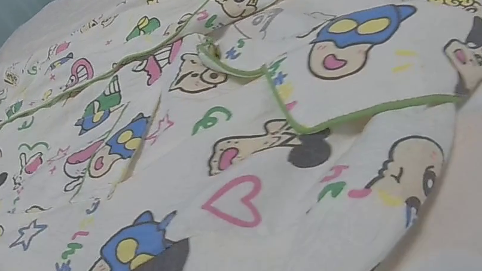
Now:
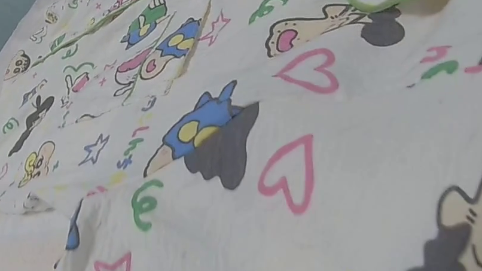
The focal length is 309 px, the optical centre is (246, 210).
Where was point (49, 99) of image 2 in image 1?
[2, 175]
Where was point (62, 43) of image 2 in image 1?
[19, 112]
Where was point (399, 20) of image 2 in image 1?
[328, 140]
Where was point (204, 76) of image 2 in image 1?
[146, 190]
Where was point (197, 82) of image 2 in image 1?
[139, 194]
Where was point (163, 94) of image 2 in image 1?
[107, 197]
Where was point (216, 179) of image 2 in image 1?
out of view
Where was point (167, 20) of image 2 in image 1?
[120, 111]
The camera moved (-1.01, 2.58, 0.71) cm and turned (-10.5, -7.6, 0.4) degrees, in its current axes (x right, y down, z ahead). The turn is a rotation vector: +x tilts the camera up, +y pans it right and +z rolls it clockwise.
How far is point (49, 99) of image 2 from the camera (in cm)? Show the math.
In image 1: (2, 175)
Lens distortion: too large to triangulate
Estimated depth ≈ 25.2 cm
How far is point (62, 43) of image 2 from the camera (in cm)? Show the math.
In image 1: (19, 112)
Lens distortion: too large to triangulate
Estimated depth ≈ 28.6 cm
